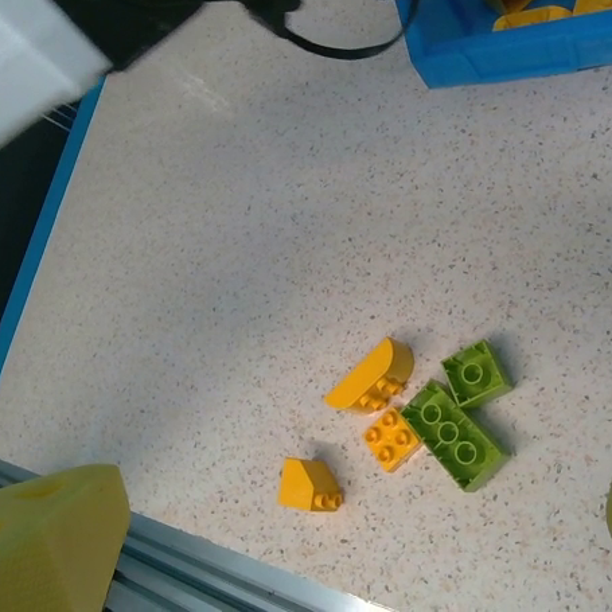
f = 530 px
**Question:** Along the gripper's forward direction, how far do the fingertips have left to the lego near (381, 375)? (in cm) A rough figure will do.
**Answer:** The lego near (381, 375): 22 cm.

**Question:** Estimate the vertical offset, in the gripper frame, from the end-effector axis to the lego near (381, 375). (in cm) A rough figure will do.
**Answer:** It's 13 cm down in the gripper's frame.

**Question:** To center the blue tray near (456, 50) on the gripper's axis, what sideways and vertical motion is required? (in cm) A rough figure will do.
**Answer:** Shift 7 cm right and 6 cm up.

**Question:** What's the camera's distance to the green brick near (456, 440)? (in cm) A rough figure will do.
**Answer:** Around 32 cm.

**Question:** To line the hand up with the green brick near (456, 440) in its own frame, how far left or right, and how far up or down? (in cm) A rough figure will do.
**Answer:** You'd move 6 cm right and 15 cm down.

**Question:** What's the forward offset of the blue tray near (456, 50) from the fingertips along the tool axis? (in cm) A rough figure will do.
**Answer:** Close to 34 cm.

